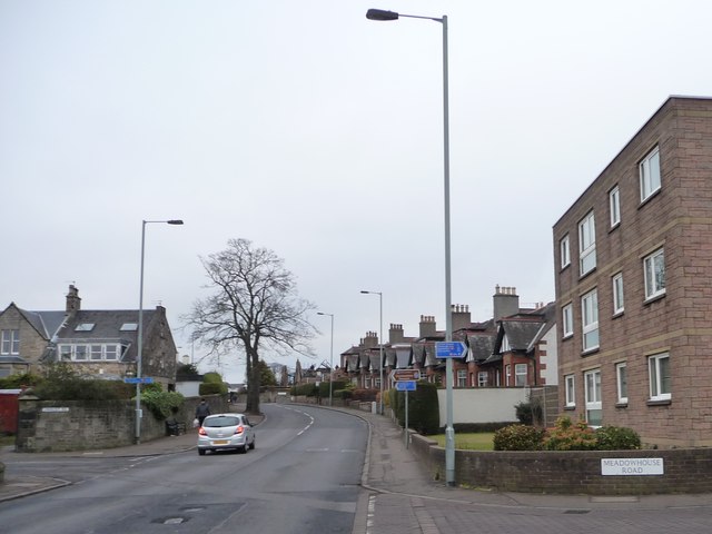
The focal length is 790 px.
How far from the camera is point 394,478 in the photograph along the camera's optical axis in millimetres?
18719

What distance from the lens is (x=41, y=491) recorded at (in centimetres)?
1748

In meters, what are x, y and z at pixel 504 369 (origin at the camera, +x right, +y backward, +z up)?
(9.11, -48.22, -6.31)

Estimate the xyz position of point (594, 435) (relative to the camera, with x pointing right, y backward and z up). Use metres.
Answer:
(4.69, -15.47, -3.32)

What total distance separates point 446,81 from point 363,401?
2210 inches

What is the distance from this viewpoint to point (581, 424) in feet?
51.9

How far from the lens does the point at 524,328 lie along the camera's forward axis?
46969 mm

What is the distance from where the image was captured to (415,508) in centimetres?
1337

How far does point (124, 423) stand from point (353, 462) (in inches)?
517

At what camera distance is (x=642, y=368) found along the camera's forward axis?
794 inches

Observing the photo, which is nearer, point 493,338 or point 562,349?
point 562,349

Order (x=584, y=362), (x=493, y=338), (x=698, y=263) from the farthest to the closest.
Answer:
(x=493, y=338)
(x=584, y=362)
(x=698, y=263)

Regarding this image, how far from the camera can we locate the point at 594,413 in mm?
25156

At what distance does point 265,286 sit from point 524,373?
2288 cm

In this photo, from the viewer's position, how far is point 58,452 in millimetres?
31234

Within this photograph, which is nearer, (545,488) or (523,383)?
(545,488)

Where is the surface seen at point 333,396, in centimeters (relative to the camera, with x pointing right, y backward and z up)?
(-225, -7775, -1281)

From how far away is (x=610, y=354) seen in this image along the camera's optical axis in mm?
22938

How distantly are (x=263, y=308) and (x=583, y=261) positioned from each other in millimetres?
37933

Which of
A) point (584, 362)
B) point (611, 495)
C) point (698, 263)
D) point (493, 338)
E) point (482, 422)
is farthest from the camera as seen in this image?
point (493, 338)

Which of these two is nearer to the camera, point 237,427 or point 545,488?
point 545,488

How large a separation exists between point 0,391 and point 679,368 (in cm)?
3286

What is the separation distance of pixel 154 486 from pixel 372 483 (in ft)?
16.3
